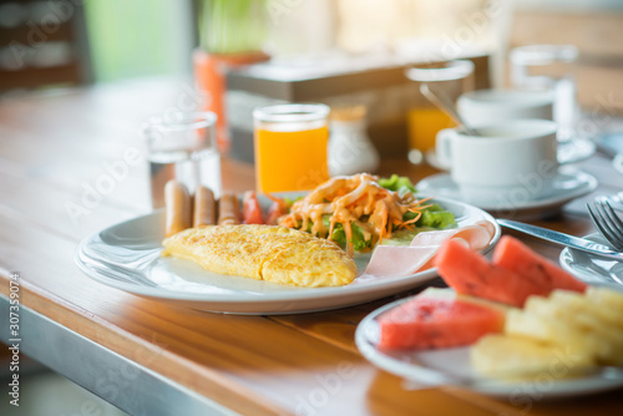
1. How do the white coffee cup at [501, 160] and the omelette compare, which is closer to the camera? Reply in plain English.
Looks like the omelette.
2. How do the pineapple slice at [523, 358] and the white round plate at [229, 292] compare, which is closer to the camera? Reply in plain English.
Looks like the pineapple slice.
3. How do the spot at pixel [182, 323] and the white saucer at [518, 206] compare, which is closer to the camera? Reply in plain English.
Looks like the spot at pixel [182, 323].
4. How do the spot at pixel [249, 340] and the spot at pixel [410, 115] compare, which is closer to the camera? Reply in plain English.
Looks like the spot at pixel [249, 340].
